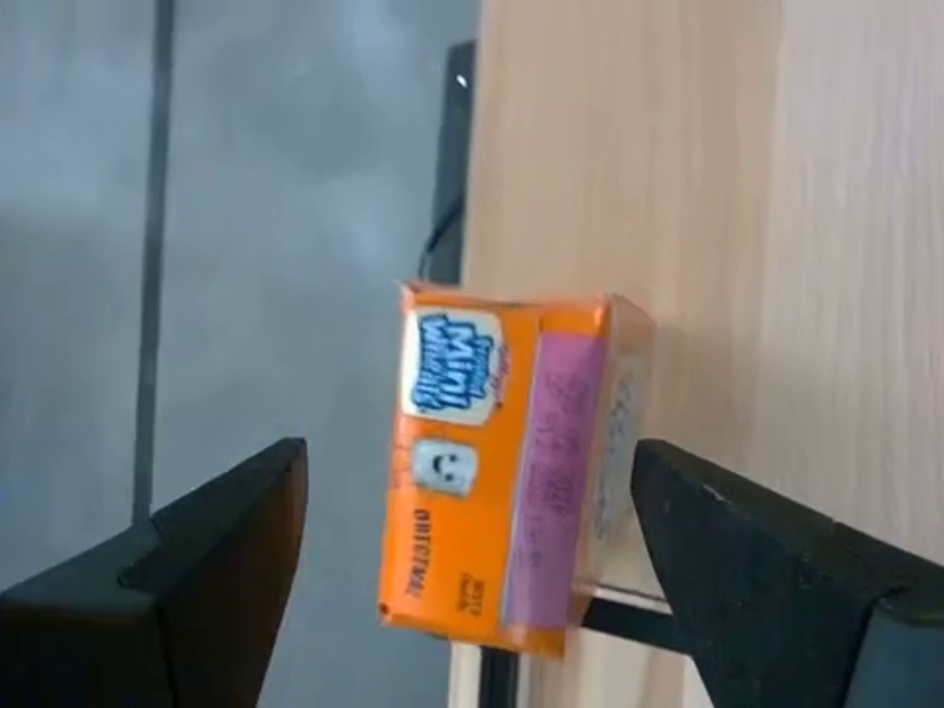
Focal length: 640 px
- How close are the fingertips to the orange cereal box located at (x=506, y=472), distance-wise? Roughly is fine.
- around 8 mm
